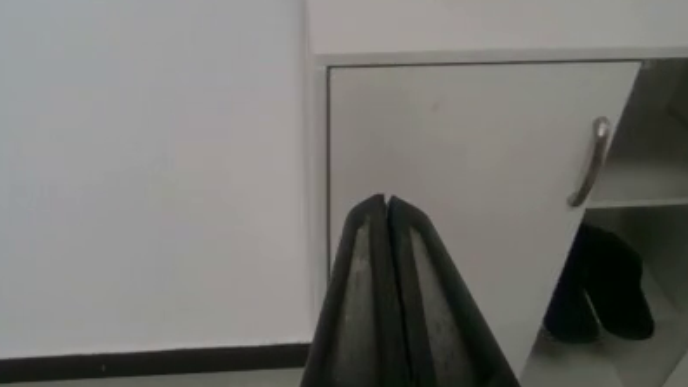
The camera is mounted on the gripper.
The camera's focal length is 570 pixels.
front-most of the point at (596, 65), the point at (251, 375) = point at (596, 65)
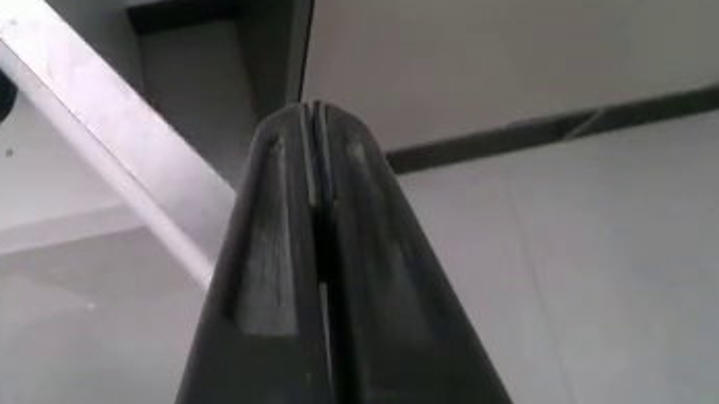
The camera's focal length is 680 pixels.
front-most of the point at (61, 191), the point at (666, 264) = point at (61, 191)
